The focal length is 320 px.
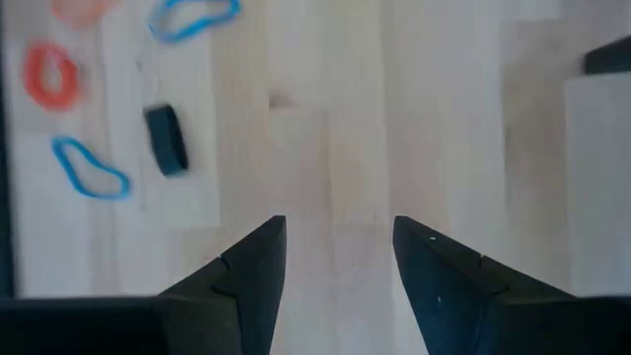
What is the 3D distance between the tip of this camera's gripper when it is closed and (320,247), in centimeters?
16.2

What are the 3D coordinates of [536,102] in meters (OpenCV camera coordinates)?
(0.177, -0.058, 0.252)

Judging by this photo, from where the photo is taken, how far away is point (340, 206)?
10.38 inches

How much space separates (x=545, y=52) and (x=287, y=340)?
1.033 feet

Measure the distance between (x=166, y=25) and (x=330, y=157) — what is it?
179mm

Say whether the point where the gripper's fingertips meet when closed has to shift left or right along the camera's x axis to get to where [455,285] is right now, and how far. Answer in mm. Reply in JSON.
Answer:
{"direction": "right", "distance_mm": 20}

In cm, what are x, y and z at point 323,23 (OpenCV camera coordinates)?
(0.8, -12.5, 26.1)

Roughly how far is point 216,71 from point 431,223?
0.218 m

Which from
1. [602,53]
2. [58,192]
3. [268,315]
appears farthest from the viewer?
[58,192]

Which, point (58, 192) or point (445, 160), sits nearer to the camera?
point (445, 160)

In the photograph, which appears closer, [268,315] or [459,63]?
[268,315]

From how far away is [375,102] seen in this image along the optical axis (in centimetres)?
26.0

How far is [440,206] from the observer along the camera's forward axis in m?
0.259

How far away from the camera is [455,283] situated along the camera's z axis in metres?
0.069

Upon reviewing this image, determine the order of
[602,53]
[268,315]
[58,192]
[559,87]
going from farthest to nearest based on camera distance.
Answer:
[58,192]
[559,87]
[602,53]
[268,315]

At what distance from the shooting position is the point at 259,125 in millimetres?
266

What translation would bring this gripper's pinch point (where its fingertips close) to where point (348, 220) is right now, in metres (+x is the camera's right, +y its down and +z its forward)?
(0.018, 0.019, 0.155)

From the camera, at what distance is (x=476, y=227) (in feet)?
0.845

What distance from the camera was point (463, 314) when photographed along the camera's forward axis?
0.067 metres

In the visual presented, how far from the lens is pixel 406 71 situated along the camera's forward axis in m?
0.258

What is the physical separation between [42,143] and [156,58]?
0.127 meters

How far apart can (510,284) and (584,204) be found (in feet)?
0.852

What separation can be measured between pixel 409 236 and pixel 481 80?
216 mm

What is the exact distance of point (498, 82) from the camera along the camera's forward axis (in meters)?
0.254

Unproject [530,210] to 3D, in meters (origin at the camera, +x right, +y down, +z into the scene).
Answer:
(0.174, 0.028, 0.255)

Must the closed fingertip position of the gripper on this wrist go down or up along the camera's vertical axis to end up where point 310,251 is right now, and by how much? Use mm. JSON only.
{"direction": "down", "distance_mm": 45}

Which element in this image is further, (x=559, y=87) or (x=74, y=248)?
(x=74, y=248)
